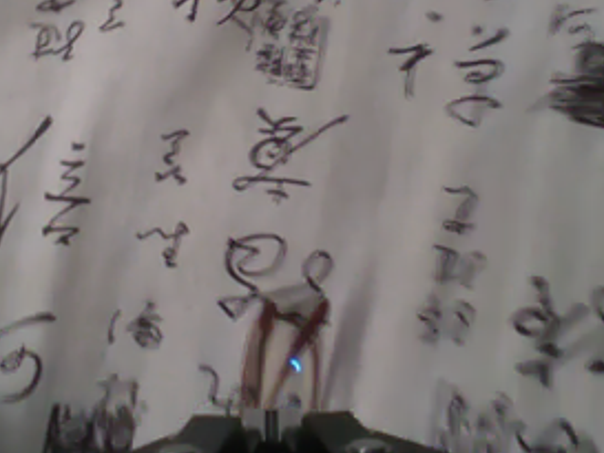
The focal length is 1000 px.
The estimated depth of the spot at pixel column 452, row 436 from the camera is 369 mm.
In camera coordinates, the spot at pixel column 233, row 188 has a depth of 369 mm.
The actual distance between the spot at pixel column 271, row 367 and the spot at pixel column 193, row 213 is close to 63 mm.
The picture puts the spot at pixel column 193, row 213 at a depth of 369 mm.
